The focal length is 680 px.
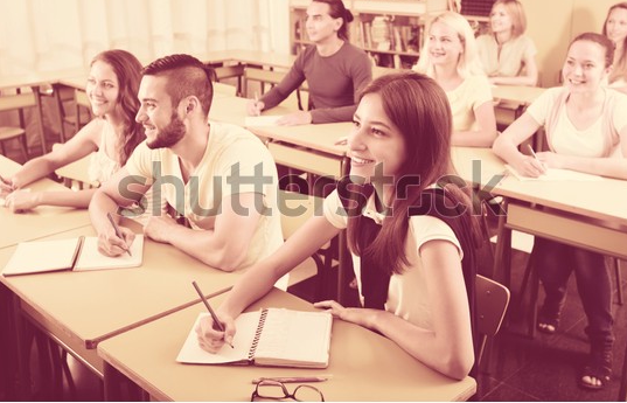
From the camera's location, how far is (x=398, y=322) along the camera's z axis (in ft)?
5.15

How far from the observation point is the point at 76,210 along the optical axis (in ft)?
8.15

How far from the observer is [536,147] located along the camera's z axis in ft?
14.7

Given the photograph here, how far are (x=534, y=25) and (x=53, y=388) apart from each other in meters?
5.13

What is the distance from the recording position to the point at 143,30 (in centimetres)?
650

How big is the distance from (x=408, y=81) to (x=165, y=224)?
98 centimetres

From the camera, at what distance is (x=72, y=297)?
180 cm

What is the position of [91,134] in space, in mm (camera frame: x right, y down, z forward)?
(-945, -284, 2888)

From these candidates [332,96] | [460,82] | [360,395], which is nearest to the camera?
[360,395]

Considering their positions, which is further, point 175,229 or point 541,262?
point 541,262

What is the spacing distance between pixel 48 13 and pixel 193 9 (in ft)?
4.97

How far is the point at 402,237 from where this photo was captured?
1547mm

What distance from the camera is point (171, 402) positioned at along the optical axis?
4.46ft

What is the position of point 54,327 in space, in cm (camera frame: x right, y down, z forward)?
(-78, 38, 203)

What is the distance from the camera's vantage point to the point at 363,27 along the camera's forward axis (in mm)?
7050

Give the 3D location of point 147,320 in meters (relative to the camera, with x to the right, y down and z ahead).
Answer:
(-0.41, 0.30, 1.68)

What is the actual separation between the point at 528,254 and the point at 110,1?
4.46m

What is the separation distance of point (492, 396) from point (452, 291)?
1299 millimetres

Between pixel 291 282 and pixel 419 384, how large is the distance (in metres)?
0.99

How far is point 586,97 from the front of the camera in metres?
2.80

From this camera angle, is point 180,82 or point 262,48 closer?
point 180,82

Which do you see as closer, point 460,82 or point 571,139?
point 571,139

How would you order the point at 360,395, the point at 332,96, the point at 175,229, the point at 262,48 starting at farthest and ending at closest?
the point at 262,48
the point at 332,96
the point at 175,229
the point at 360,395
